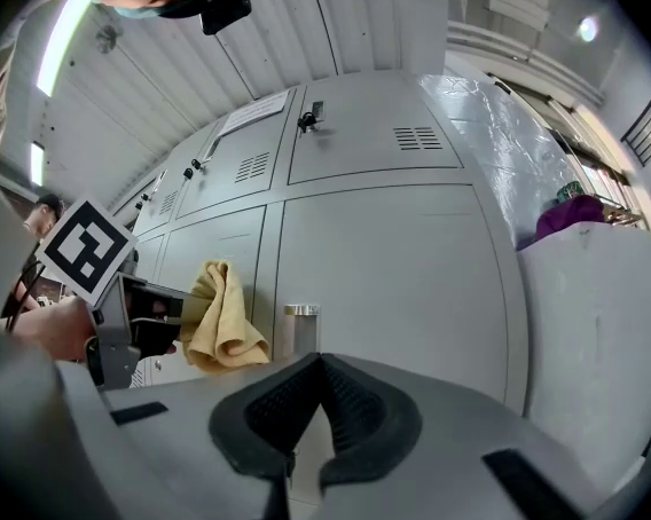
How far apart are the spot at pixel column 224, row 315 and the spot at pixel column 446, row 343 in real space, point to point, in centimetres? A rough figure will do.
22 cm.
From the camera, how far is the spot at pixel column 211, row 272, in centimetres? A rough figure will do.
18 cm.
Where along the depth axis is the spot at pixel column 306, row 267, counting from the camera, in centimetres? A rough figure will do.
20 cm.
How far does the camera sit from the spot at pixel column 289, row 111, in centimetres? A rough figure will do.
34 cm.
